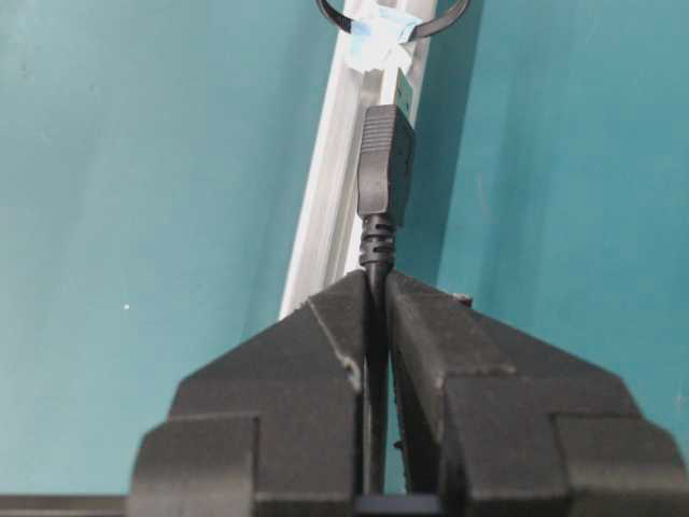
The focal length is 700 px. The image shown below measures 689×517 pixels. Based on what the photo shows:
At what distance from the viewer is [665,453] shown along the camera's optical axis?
0.077 m

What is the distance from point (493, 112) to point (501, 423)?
18.9 centimetres

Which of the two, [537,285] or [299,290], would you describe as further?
[537,285]

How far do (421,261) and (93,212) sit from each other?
0.110 m

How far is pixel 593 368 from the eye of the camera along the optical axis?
93 mm

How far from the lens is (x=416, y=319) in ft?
0.393

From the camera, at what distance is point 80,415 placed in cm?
21.6

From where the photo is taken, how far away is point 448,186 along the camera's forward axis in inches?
9.59

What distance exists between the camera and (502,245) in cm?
24.2

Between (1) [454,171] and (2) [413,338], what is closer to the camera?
(2) [413,338]

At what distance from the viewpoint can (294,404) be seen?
0.272ft

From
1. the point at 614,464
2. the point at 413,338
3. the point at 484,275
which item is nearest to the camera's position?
the point at 614,464

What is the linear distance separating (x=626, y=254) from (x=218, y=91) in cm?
15.3

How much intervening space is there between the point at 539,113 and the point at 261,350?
0.186 meters

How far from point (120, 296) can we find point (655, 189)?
18.9cm

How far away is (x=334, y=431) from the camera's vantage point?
0.260 ft

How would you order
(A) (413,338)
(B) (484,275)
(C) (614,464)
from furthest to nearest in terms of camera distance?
(B) (484,275) → (A) (413,338) → (C) (614,464)

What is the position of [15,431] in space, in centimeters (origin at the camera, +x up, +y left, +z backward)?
(-5.0, 9.9, -21.3)

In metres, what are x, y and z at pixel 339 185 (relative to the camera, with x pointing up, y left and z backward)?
(0.026, 0.000, -0.217)

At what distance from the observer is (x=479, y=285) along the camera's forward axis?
0.239 meters

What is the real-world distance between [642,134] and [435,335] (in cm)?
18.3

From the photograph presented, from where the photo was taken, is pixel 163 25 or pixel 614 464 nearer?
pixel 614 464

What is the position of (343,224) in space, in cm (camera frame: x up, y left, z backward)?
(1.4, -0.1, -21.8)
